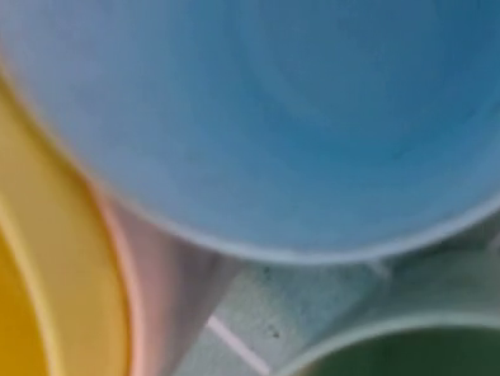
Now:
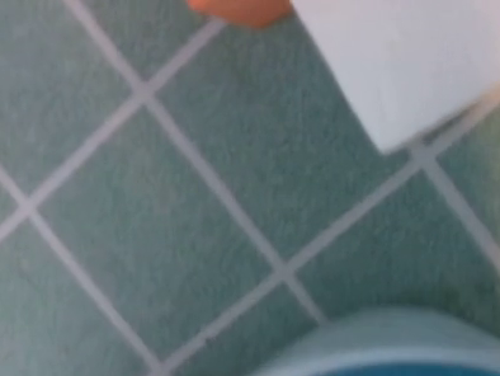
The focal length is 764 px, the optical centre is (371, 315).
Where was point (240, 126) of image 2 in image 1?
out of view
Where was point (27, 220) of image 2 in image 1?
out of view
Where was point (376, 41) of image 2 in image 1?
out of view
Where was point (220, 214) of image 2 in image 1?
out of view
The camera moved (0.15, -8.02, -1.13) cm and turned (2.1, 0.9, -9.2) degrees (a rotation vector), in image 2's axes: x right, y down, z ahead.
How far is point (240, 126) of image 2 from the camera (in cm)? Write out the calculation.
In image 1: out of view, so can't triangulate
Depth ≈ 16.5 cm
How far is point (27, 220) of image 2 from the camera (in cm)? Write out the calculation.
In image 1: out of view, so can't triangulate
Depth ≈ 17.9 cm
